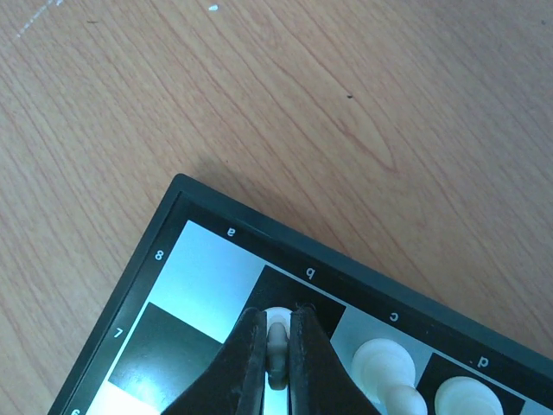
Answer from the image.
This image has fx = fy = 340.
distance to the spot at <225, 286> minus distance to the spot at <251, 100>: -1 inch
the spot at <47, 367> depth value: 5 inches
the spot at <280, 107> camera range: 6 inches
